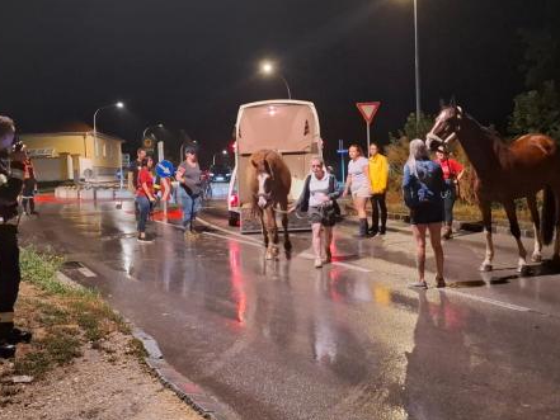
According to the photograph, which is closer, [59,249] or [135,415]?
[135,415]

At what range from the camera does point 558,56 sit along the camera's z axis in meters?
21.3

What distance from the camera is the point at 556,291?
29.6 ft

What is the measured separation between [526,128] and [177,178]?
33.7ft

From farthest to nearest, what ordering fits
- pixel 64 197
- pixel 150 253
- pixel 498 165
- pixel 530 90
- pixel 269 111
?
pixel 64 197 > pixel 530 90 > pixel 269 111 > pixel 150 253 > pixel 498 165

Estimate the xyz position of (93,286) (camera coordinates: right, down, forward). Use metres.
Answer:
(-2.66, 1.08, 10.06)

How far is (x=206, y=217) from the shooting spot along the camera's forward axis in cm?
2171

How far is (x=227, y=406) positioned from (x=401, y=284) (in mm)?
4976

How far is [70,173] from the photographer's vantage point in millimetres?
72421

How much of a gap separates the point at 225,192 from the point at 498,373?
3288 cm

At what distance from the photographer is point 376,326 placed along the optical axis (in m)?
7.38

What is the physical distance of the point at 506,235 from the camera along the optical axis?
1518cm

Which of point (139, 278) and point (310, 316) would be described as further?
point (139, 278)

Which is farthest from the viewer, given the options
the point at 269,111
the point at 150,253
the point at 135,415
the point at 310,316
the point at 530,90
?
the point at 530,90

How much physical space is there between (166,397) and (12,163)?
8.17 ft

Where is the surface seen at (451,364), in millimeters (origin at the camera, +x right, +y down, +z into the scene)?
(1427, 1290, 6037)

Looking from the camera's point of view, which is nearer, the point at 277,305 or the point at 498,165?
the point at 277,305

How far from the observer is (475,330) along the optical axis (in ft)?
23.4

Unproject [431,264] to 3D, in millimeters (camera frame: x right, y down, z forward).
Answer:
(2370, 855, 11315)

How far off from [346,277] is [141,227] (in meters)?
6.57

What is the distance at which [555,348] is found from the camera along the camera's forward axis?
6.47 meters

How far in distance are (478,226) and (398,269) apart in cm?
585

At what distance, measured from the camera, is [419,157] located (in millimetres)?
8945
